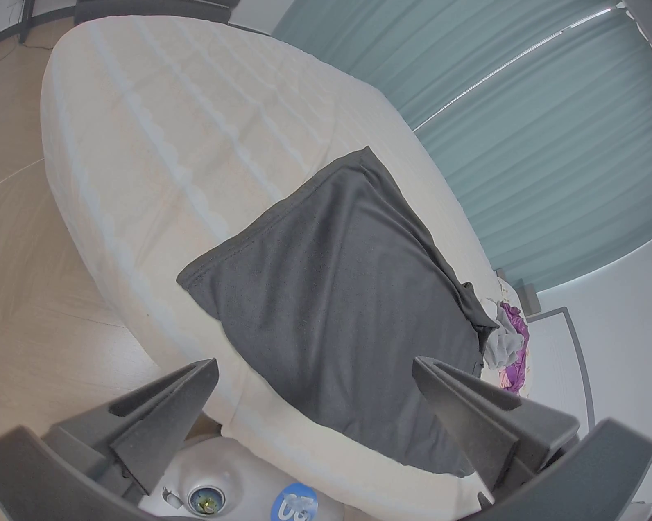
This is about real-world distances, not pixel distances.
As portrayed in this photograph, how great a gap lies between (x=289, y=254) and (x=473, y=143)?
1648mm

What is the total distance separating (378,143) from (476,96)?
126.1 cm

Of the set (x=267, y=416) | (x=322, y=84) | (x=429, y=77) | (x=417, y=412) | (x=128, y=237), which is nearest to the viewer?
(x=128, y=237)

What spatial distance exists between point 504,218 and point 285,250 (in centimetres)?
179.1

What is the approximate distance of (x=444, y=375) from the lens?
0.072 metres

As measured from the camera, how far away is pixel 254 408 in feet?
0.438

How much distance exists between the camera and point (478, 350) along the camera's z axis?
462 millimetres

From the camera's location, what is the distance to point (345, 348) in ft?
0.631

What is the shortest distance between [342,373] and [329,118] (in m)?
0.425

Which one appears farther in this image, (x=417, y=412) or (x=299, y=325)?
(x=417, y=412)

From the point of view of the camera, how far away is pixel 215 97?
0.197 meters

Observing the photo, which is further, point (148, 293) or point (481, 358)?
point (481, 358)

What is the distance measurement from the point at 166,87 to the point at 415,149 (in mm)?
976

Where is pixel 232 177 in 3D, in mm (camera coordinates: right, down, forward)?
(-87, -78, 180)

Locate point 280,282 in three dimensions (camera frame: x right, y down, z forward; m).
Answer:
(-0.037, 0.018, 0.171)

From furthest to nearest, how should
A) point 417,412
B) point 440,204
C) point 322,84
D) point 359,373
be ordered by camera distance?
point 440,204
point 322,84
point 417,412
point 359,373

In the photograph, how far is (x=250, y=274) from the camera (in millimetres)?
157

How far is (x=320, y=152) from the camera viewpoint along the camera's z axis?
0.291 metres

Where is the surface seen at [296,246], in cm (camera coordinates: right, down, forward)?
(-2.7, -1.3, 19.6)

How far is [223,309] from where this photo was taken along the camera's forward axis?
5.30 inches

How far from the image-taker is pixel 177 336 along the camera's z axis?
121 mm

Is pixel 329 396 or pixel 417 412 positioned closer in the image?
pixel 329 396

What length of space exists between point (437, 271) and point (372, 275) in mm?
220
